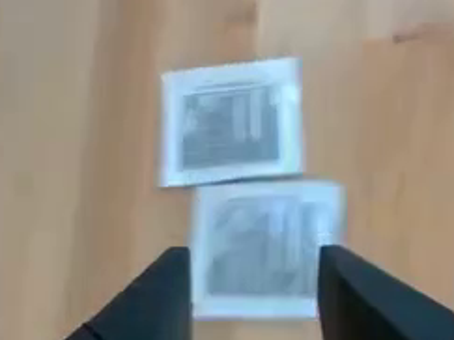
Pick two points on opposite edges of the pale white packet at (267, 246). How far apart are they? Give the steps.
Actual size ≈ 5.1 cm
Opposite edges: (267, 182), (267, 318)
Size in the image = 318 - 182 = 136 px
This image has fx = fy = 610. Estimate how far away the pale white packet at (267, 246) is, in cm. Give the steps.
Depth = focal length · actual size / size in the image = 610 · 5.1 / 136 = 22.9 cm
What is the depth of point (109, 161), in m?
0.256
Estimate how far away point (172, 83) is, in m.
0.262
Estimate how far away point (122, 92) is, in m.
0.268
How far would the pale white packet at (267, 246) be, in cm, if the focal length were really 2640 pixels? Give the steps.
Depth = focal length · actual size / size in the image = 2640 · 5.1 / 136 = 99.0 cm
